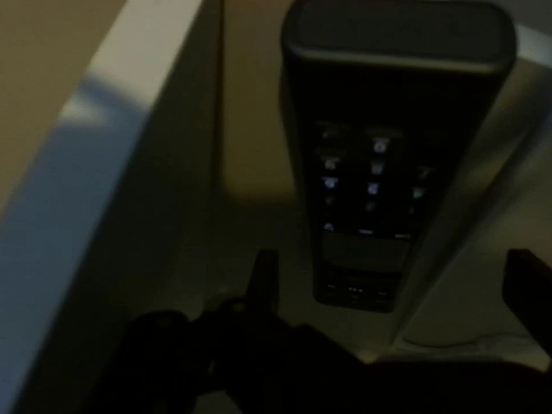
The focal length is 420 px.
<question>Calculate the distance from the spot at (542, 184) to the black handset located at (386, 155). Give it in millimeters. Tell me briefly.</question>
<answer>Around 72 mm.</answer>
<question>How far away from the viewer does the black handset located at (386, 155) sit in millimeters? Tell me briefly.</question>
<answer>107 mm or so.</answer>
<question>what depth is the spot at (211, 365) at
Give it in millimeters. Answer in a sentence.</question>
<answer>That's 116 mm.</answer>
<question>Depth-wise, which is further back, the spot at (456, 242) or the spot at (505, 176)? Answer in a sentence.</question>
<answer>The spot at (456, 242) is farther.</answer>
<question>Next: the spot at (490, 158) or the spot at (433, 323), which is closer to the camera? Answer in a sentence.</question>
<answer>I'd say the spot at (490, 158).</answer>
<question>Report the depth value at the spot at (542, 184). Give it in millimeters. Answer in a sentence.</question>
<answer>Its depth is about 140 mm.</answer>
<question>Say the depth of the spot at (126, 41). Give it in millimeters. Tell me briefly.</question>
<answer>87 mm from the camera.</answer>
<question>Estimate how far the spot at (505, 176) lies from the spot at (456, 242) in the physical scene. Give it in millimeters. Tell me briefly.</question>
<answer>Looks like 54 mm.</answer>
